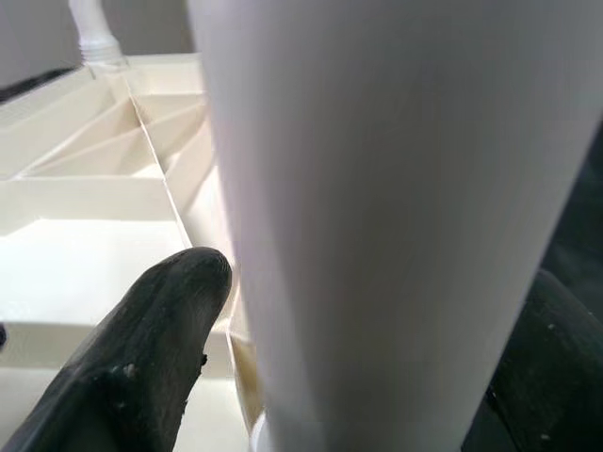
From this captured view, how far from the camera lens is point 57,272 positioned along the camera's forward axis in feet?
0.730

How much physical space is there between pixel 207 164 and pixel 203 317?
0.842 feet

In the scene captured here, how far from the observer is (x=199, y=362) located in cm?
7.9

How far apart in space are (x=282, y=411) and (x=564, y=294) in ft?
0.178

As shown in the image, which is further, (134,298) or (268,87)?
(134,298)

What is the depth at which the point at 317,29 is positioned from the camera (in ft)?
0.133

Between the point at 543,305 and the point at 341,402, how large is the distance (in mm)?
38

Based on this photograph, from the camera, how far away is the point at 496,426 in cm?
7.1

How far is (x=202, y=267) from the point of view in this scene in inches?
3.32

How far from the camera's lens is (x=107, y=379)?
0.183ft

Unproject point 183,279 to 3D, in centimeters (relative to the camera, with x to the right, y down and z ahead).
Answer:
(-2.3, 1.1, 7.5)

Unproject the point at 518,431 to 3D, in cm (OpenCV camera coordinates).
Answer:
(3.8, 3.7, 6.7)

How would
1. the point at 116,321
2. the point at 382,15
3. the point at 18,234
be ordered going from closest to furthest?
the point at 382,15
the point at 116,321
the point at 18,234

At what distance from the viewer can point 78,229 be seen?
0.258 m

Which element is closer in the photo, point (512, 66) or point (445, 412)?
point (512, 66)

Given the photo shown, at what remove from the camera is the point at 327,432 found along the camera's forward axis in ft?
0.213

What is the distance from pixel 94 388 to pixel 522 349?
2.76 inches

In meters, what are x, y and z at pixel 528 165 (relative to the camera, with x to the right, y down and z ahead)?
(0.028, -0.007, 0.047)

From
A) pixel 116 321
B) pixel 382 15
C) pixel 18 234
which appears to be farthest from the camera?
pixel 18 234

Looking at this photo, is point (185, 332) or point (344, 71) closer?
point (344, 71)

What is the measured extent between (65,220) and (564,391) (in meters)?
0.293

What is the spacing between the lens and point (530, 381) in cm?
6.5

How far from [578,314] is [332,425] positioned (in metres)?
0.045
